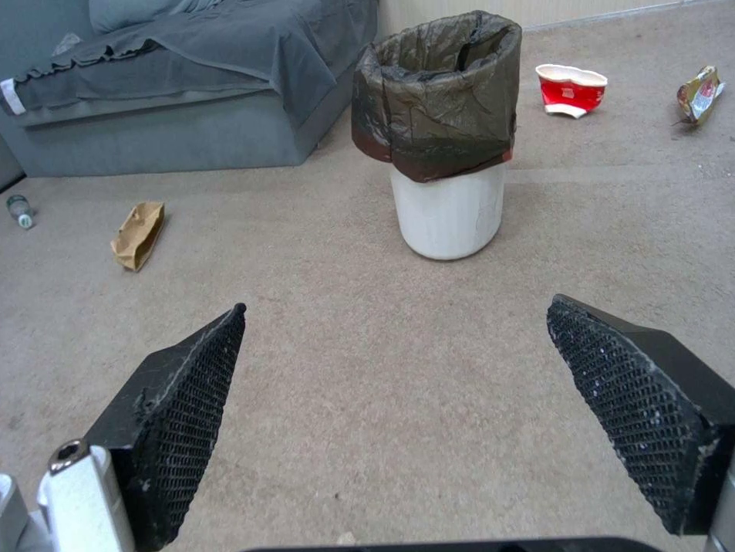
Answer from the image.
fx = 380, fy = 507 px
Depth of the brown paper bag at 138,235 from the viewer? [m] 1.000 meters.
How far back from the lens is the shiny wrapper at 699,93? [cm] 80.5 centimeters.
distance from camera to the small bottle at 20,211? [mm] 1301 millimeters.
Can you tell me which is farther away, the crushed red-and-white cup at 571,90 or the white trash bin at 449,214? The crushed red-and-white cup.
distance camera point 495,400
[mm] 499 millimeters.
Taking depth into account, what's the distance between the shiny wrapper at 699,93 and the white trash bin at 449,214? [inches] 24.7 inches.
